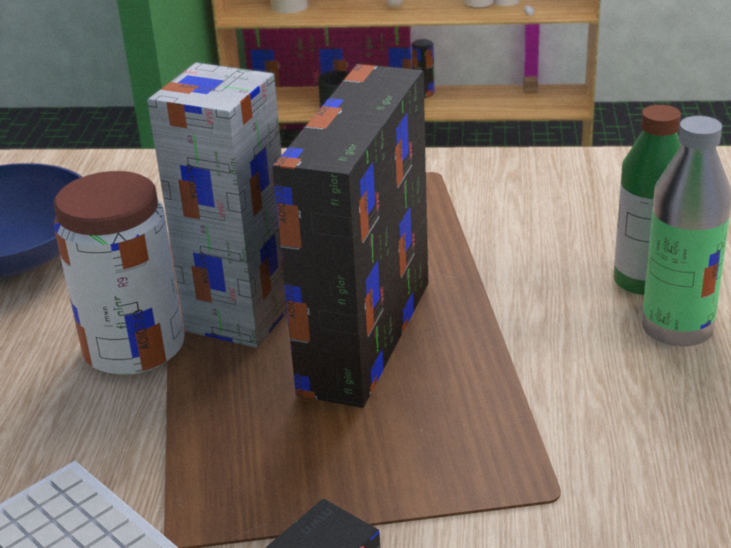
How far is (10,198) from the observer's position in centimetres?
119.3

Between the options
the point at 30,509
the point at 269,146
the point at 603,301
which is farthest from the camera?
the point at 603,301

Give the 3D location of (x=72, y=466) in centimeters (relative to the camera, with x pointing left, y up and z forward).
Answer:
(21.0, -13.8, 86.4)

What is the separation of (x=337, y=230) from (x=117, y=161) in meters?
0.52

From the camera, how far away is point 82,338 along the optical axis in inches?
37.86

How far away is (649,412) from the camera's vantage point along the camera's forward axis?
905 millimetres

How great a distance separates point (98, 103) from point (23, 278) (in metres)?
2.53

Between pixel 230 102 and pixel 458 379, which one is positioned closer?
pixel 230 102

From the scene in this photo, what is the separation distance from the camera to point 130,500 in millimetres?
852

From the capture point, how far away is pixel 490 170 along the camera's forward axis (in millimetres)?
1233

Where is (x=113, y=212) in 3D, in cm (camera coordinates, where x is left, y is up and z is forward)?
(18.7, 4.6, 89.5)

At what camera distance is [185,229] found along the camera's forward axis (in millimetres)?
953

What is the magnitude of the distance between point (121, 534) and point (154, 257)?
0.730 ft

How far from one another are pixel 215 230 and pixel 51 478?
0.23m

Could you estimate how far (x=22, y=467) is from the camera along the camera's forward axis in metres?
0.89

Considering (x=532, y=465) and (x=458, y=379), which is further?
(x=458, y=379)

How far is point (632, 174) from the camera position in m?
0.98
